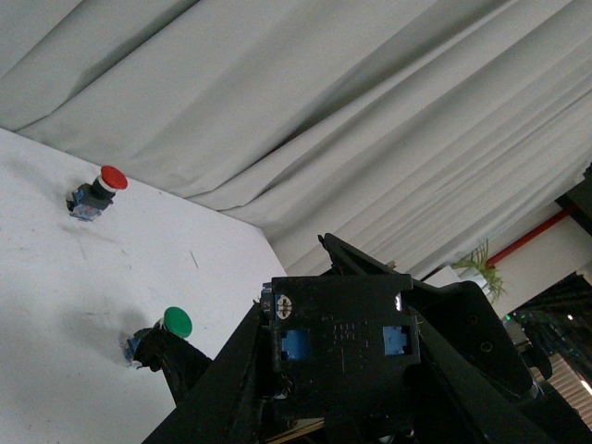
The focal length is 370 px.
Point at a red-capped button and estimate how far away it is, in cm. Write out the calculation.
Location: (114, 178)
Edges: (101, 171), (127, 184)
Size in the image = sqrt((127 - 101)^2 + (184 - 171)^2) = 29 px
True size: about 3.5 cm
Distance from the camera = focal length * true size / size in the image = 370 * 3.5 / 29 = 44.7 cm
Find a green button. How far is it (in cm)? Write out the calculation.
Location: (178, 323)
Edges: (164, 315), (192, 328)
Size in the image = sqrt((192 - 164)^2 + (328 - 315)^2) = 31 px
True size: about 3.5 cm
Distance from the camera = focal length * true size / size in the image = 370 * 3.5 / 31 = 41.8 cm
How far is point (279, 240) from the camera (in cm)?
112.7
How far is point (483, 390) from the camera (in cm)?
6.9
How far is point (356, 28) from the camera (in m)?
0.585
